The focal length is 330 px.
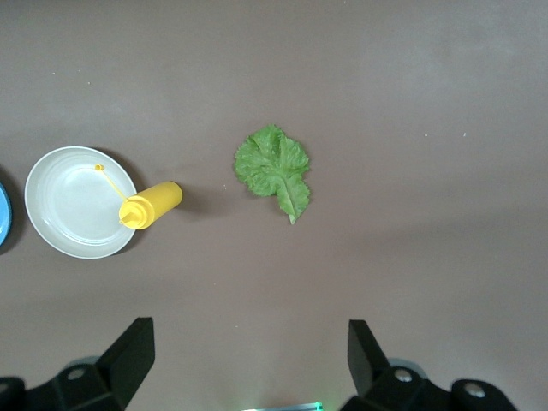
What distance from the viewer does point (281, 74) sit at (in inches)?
21.25

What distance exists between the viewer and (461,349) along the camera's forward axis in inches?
25.26

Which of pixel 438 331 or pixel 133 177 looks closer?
pixel 133 177

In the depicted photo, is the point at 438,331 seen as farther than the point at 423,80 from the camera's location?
Yes

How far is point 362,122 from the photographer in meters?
0.55

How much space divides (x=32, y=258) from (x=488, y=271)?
851 millimetres

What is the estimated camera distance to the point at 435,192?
57.6 centimetres

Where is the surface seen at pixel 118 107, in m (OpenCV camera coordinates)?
(-0.266, -0.168, 0.556)

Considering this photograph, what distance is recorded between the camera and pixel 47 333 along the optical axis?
0.65 metres

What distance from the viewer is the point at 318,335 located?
25.22 inches

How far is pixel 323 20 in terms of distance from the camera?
521 mm

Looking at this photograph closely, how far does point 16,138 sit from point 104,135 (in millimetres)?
157

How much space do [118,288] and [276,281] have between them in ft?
0.99

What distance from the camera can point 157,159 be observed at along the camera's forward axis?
1.884 feet

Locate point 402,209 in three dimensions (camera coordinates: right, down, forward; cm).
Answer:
(22.2, 0.4, 58.4)

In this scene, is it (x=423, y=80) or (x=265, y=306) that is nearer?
(x=423, y=80)

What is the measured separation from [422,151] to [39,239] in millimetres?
708
